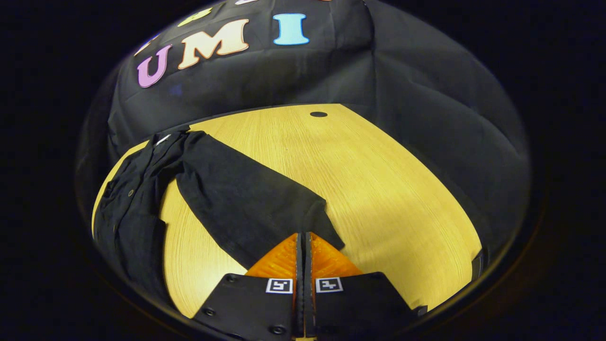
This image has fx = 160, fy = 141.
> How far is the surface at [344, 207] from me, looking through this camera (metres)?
approx. 0.179 m
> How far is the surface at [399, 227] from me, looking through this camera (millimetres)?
approx. 150 mm
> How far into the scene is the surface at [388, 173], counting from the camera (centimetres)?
approx. 22.1 cm
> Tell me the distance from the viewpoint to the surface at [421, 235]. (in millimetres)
approx. 137 mm
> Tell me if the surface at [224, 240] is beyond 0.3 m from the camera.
no
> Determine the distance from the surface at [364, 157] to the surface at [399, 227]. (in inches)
approx. 6.0 in
